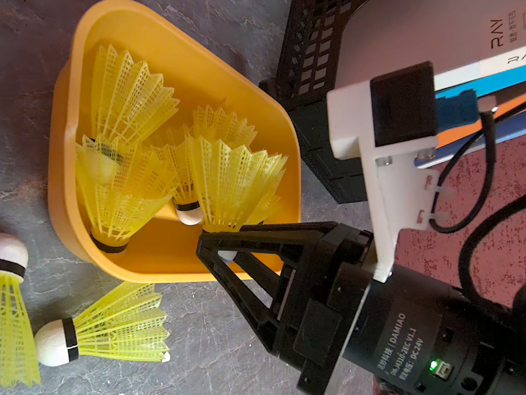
Let me know the depth of the yellow-green shuttlecock near (133, 100). Answer in inches. Number only.

8.0

check: width of the yellow-green shuttlecock near (133, 100) < 6 in? Answer yes or no.

yes

